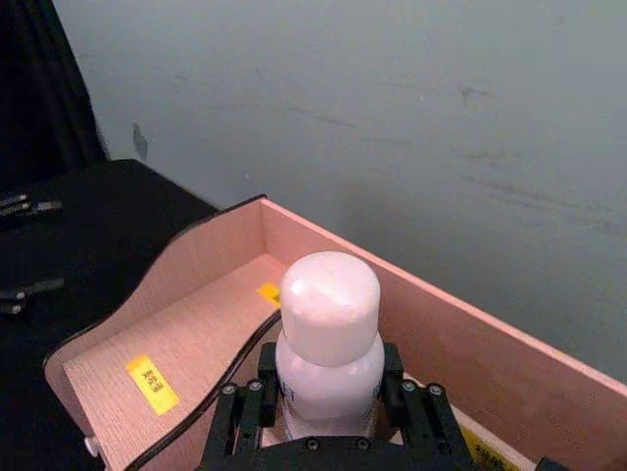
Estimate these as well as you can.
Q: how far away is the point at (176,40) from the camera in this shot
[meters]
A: 0.484
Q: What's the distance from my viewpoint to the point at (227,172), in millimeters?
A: 533
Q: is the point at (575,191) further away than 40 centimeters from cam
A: No.
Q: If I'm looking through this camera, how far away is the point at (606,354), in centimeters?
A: 26.0
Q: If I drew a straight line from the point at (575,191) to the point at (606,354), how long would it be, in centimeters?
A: 11.8
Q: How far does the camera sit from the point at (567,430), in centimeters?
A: 18.7
